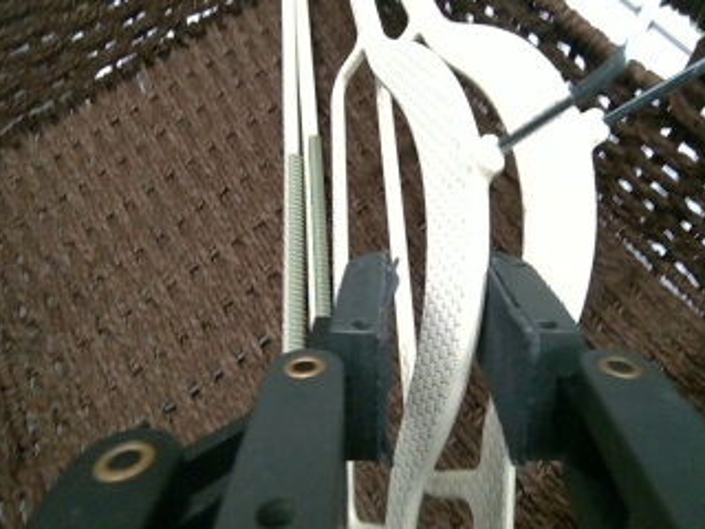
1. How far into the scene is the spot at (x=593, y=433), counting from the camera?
approximately 2.4 in
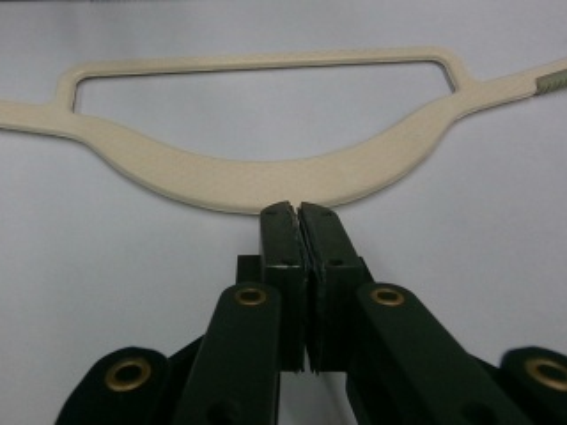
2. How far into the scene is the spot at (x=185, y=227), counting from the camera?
approximately 4.0 in
